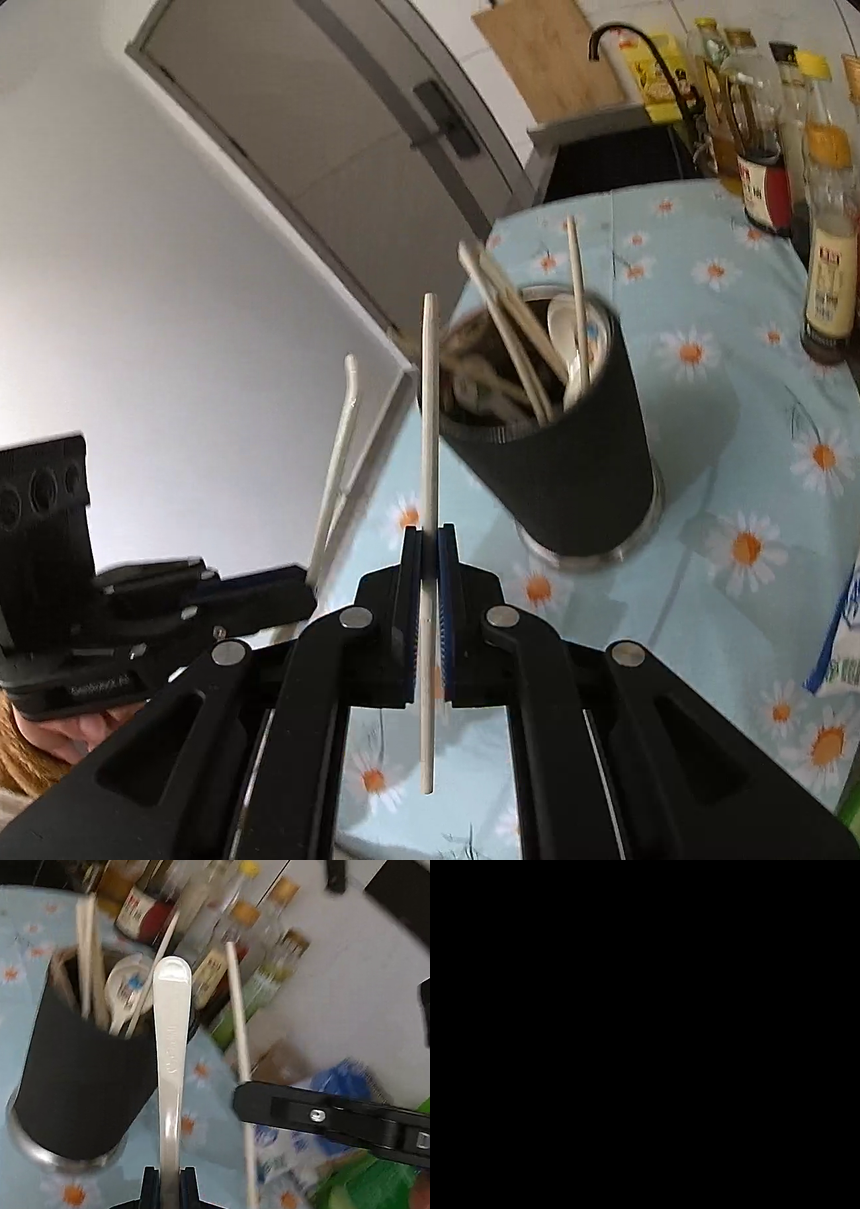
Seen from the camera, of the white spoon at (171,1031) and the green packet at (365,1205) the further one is the green packet.
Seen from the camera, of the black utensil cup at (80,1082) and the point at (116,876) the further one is the point at (116,876).
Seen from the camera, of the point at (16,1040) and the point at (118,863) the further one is the point at (118,863).
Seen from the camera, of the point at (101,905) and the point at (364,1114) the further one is the point at (101,905).
